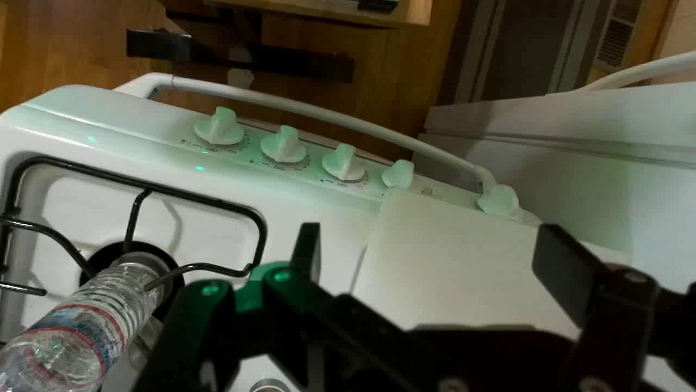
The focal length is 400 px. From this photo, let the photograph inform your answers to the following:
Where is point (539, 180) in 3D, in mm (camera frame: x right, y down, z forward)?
(264, -24, 560)

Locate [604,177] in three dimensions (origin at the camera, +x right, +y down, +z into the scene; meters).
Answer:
(0.289, -0.023, 0.454)

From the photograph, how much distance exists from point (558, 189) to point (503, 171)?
0.144m

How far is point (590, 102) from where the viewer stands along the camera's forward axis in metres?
0.499

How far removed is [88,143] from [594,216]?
531 mm

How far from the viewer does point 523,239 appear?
0.429 metres

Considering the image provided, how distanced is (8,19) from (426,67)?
1139 millimetres

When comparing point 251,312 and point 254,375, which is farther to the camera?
point 254,375

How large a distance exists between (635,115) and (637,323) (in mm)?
436

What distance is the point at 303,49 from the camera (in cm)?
115.6

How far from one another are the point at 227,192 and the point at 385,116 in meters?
0.906

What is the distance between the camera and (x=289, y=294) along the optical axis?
10.8 centimetres

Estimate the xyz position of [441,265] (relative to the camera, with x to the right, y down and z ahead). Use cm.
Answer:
(9.6, 7.2, 42.4)

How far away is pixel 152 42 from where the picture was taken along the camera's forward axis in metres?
1.038

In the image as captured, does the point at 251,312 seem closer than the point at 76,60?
Yes

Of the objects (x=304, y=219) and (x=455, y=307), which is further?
(x=455, y=307)

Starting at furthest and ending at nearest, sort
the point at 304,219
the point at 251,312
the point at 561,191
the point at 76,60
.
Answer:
1. the point at 76,60
2. the point at 561,191
3. the point at 304,219
4. the point at 251,312

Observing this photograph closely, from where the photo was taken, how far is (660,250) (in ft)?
1.245

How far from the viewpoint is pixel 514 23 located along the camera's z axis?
44.27 inches

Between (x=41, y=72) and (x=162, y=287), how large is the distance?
102.4 centimetres

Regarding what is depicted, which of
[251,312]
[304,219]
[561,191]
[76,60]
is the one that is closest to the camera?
[251,312]

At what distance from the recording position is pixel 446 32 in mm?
1193

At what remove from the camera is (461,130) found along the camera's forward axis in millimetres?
874
